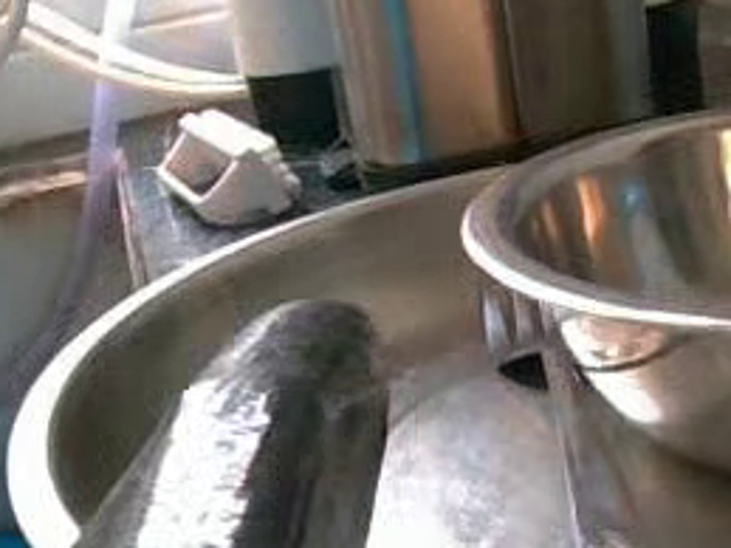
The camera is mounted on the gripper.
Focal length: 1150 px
Of the spot at pixel (x=611, y=312) and the spot at pixel (x=331, y=292), the camera is closer to the spot at pixel (x=611, y=312).
The spot at pixel (x=342, y=343) has a depth from the camera of 8.8 cm.
Between the spot at pixel (x=616, y=405) and the spot at pixel (x=26, y=244), the one that comes first in depth is the spot at pixel (x=616, y=405).
distance from the spot at pixel (x=26, y=244) to the spot at pixel (x=611, y=312) is roughly 42.1 cm
Looking through the camera, the spot at pixel (x=170, y=360) is about 22.9 cm away.
The distance between the lens and the spot at pixel (x=136, y=382) is 21.8 cm.
Between the spot at pixel (x=616, y=405) and the spot at pixel (x=342, y=343), the distance is 11.1 cm.
